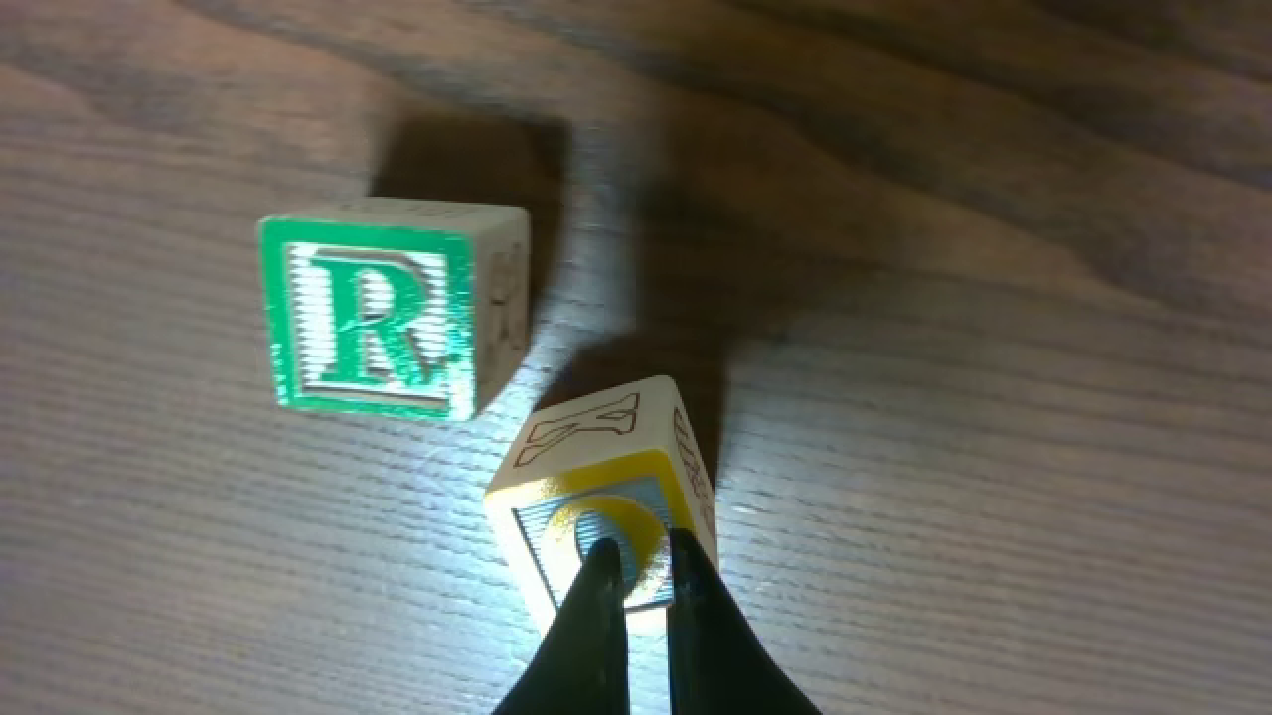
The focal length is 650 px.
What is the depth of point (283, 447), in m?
0.13
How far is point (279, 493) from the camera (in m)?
0.14
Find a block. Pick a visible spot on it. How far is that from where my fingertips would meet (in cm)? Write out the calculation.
Where the fingertips would meet: at (628, 591), depth ≈ 9.5 cm
Block: at (394, 271), depth ≈ 8.6 cm
Ahead = object depth - fingertip depth = 8.6 - 9.5 = -0.9 cm
Right of the fingertips ≈ -3.1 cm
Down from the fingertips ≈ -4.6 cm
Straight-line distance = √(ahead² + right² + down²) = √((-0.9)² + (-3.1)² + (-4.6)²) = 5.6 cm
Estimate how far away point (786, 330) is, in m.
0.11
